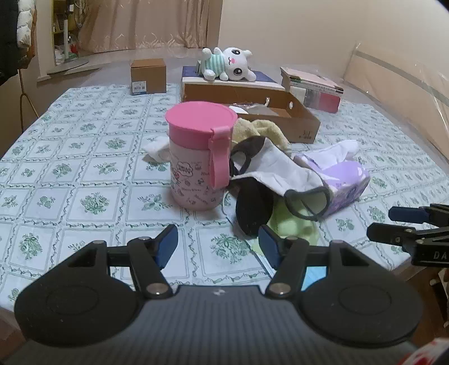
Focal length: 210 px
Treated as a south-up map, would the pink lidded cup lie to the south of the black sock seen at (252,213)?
Yes
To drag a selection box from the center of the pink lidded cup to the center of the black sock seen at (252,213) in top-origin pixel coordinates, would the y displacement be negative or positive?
Positive
